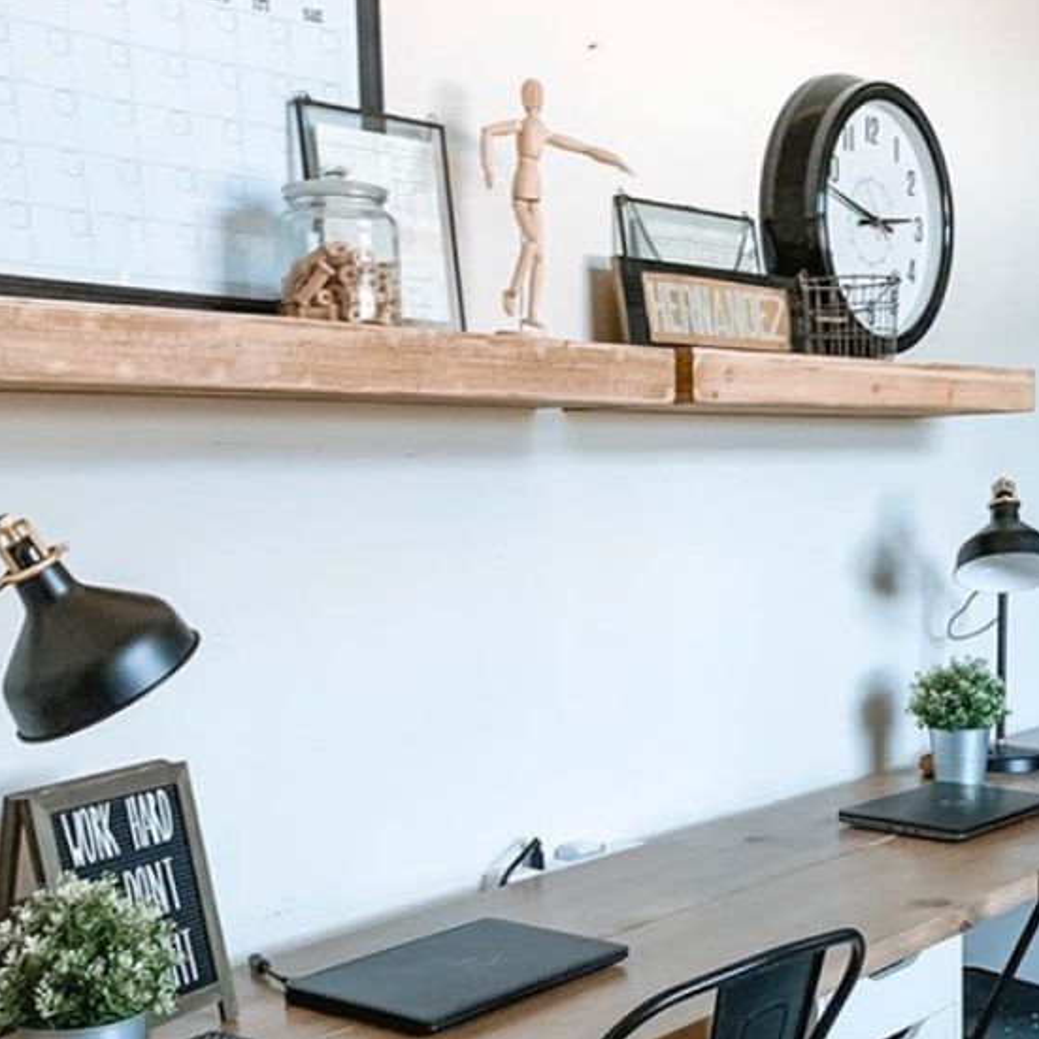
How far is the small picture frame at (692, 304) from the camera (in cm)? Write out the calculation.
Edge pixels: (620, 300), (791, 313)
Actual size ≈ 25.9 cm
Size in the image = √((791 - 620)² + (313 - 300)²) = 171 px
Focal length ≈ 1700 px
Distance from the camera = focal length × actual size / size in the image = 1700 × 25.9 / 171 = 257.5 cm
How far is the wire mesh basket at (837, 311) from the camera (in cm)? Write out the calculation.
Edge pixels: (791, 316), (898, 316)
Actual size ≈ 17.7 cm
Size in the image = 898 - 791 = 107 px
Distance from the camera = focal length × actual size / size in the image = 1700 × 17.7 / 107 = 281.2 cm
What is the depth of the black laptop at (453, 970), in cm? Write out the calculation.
Edge pixels: (283, 987), (626, 951)
Actual size ≈ 39.1 cm
Size in the image = √((626 - 283)² + (987 - 951)²) = 345 px
Distance from the camera = focal length × actual size / size in the image = 1700 × 39.1 / 345 = 192.7 cm
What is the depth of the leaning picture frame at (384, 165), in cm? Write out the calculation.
Edge pixels: (387, 113), (410, 325)
Actual size ≈ 27.1 cm
Size in the image = √((410 - 387)² + (325 - 113)²) = 213 px
Distance from the camera = focal length × actual size / size in the image = 1700 × 27.1 / 213 = 216.3 cm
